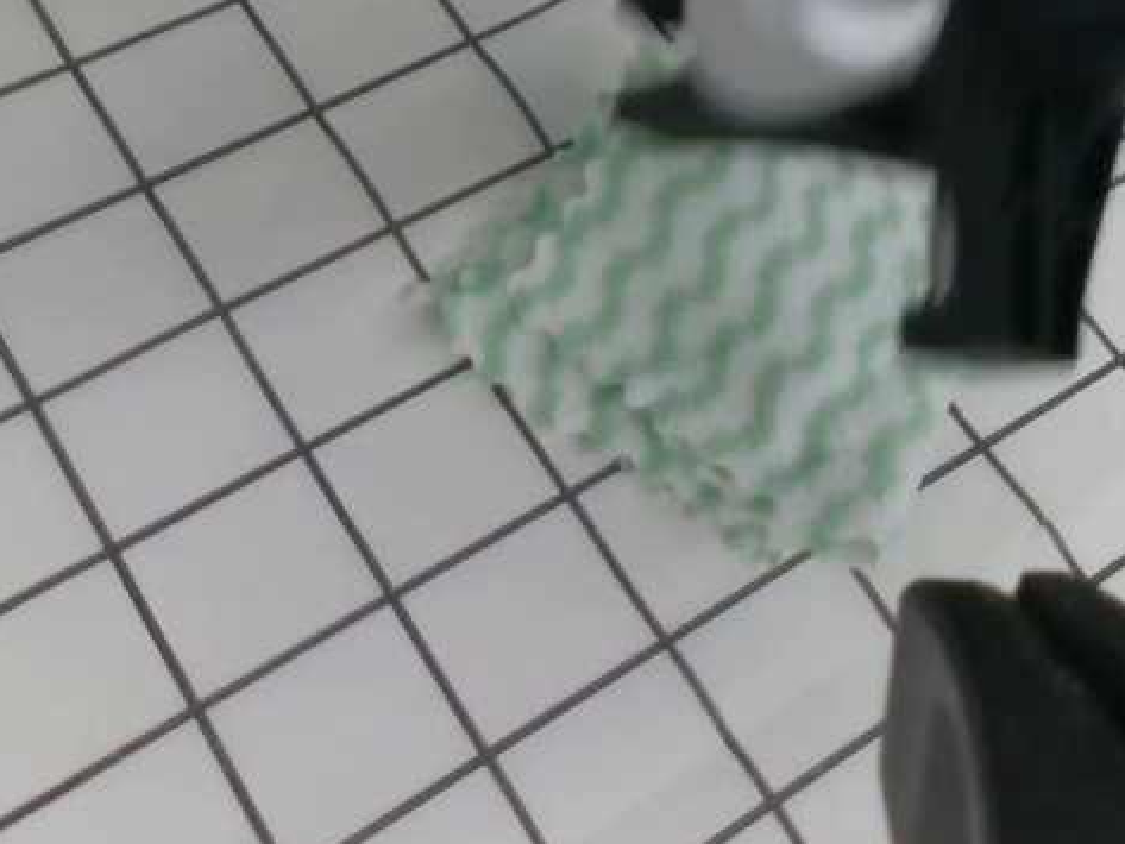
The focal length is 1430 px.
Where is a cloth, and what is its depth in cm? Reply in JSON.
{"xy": [683, 307], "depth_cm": 35.4}
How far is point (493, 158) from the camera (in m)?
0.37
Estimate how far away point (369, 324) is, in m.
0.35
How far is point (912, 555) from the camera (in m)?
0.34
